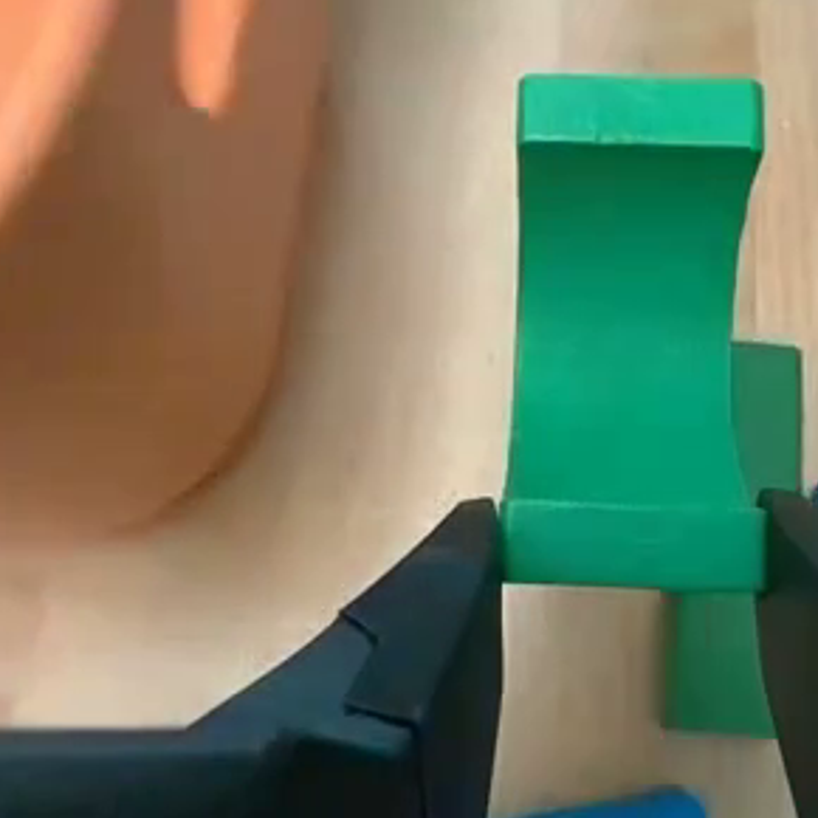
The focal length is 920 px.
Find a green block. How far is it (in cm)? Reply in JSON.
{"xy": [627, 514], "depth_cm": 9.8}
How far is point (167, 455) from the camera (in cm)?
15.5
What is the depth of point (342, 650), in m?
0.069
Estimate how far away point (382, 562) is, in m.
0.183
